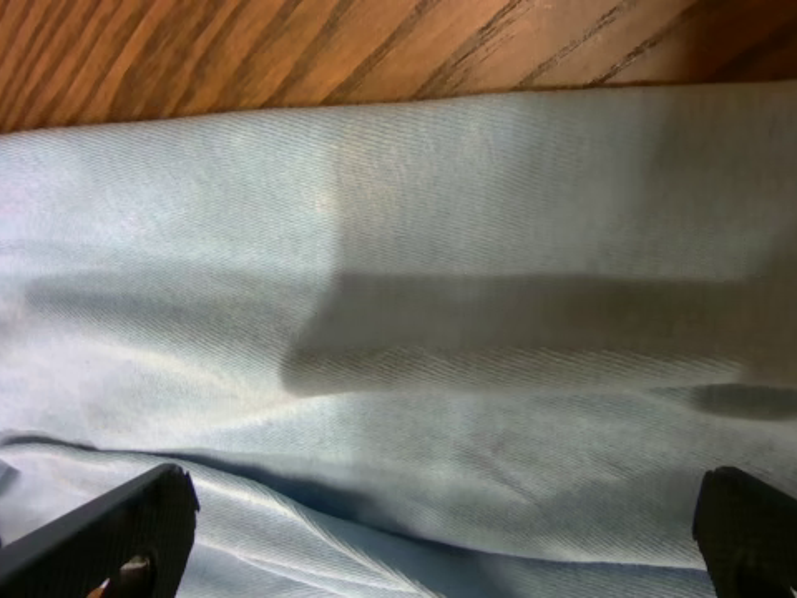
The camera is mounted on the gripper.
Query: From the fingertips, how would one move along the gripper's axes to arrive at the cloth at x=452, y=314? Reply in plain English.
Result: Roughly 0.002 meters to the right, 0.017 meters up and 0.037 meters forward.
